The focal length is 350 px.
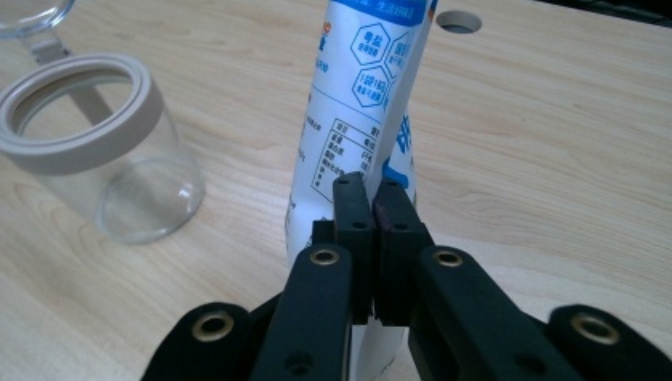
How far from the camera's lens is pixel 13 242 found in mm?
232

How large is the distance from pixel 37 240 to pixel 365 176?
0.244 meters

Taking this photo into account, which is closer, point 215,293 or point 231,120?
point 215,293

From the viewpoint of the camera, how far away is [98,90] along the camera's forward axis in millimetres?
206

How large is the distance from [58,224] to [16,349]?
0.081 metres

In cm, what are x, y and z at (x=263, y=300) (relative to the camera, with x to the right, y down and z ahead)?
(-4.3, 6.5, 20.5)

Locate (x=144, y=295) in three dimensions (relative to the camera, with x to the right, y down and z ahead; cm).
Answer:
(-11.5, 6.3, 20.8)

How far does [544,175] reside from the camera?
0.255 meters

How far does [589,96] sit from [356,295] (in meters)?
0.329

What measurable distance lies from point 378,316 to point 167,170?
6.70 inches

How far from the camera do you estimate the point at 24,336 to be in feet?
0.642

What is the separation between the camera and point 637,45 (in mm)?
344

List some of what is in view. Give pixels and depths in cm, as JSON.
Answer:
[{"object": "pouch", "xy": [365, 103], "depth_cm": 10.8}, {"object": "jar", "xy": [101, 151], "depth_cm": 16.4}]

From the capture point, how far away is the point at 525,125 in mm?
285

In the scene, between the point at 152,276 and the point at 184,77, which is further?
the point at 184,77

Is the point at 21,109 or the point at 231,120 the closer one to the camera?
the point at 21,109

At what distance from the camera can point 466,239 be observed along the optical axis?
226mm

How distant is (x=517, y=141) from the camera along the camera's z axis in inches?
10.81
